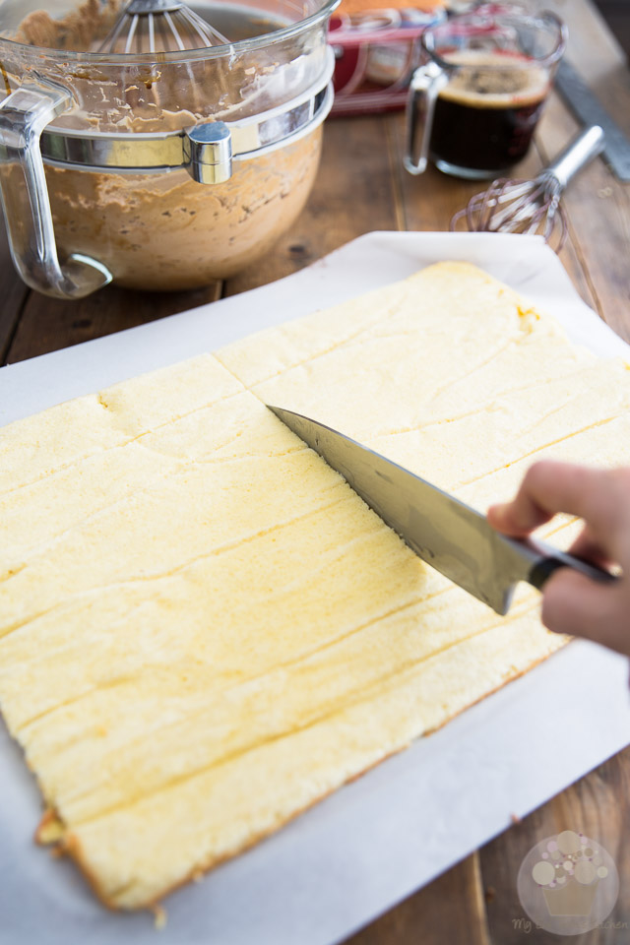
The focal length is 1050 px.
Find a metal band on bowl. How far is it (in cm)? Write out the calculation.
Position in the image: (193, 141)
Edges: (47, 162), (325, 117)
Size in the image = √((325 - 47)² + (162 - 117)²) = 282 px
Physical size ≈ 17.2 cm
Depth = focal length · physical size / size in the image = 1050 · 17.2 / 282 = 64.0 cm
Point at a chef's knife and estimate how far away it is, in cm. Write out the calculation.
Position in the image: (438, 522)
Edges: (270, 407), (615, 578)
Size in the image = √((615 - 270)² + (578 - 407)²) = 385 px
Physical size ≈ 21.2 cm
Depth = focal length · physical size / size in the image = 1050 · 21.2 / 385 = 57.8 cm
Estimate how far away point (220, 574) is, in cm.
58.7
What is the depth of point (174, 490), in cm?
62.3
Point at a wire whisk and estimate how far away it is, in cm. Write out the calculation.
Position in the image: (533, 196)
Edges: (452, 229), (603, 145)
Size in the image = √((603 - 452)² + (229 - 145)²) = 173 px
Physical size ≈ 14.4 cm
Depth = focal length · physical size / size in the image = 1050 · 14.4 / 173 = 87.4 cm
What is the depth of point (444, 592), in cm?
58.9
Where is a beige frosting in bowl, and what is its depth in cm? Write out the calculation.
Position in the image: (182, 217)
Edges: (56, 236), (306, 197)
Size in the image = √((306 - 56)² + (236 - 197)²) = 253 px
Physical size ≈ 16.6 cm
Depth = focal length · physical size / size in the image = 1050 · 16.6 / 253 = 68.9 cm
